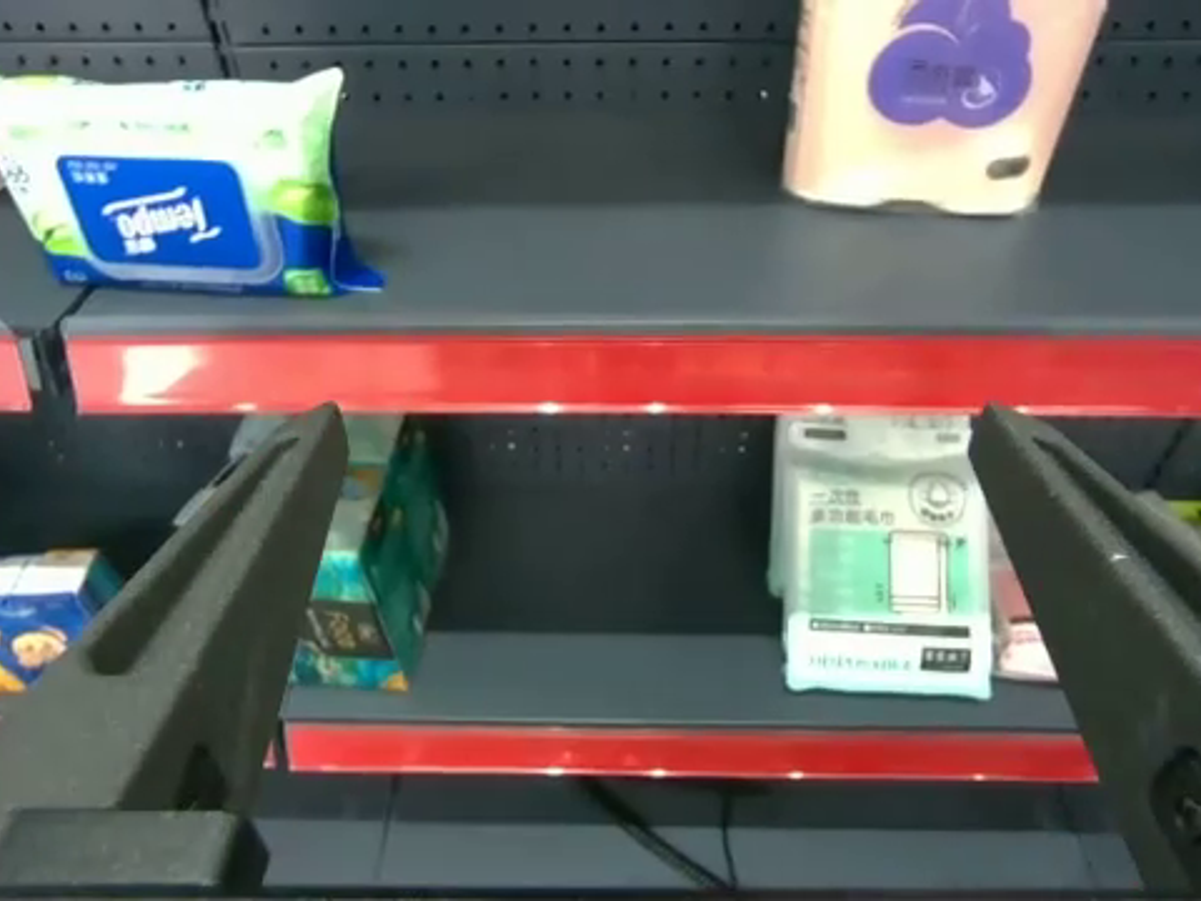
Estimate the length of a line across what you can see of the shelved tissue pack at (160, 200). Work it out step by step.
Real size ≈ 10.7 cm
Edges: (158, 287), (165, 84)
Size in pixels = √((165 - 158)² + (287 - 84)²) = 203 px
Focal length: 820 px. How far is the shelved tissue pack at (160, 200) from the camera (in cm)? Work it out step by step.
Distance = focal length · real size / size in pixels = 820 · 10.7 / 203 = 43.2 cm
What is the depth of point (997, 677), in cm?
72.9
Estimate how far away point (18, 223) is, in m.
0.513
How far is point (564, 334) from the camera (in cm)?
41.7
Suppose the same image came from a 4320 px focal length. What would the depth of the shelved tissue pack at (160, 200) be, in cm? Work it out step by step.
Distance = focal length · real size / size in pixels = 4320 · 10.7 / 203 = 227.7 cm
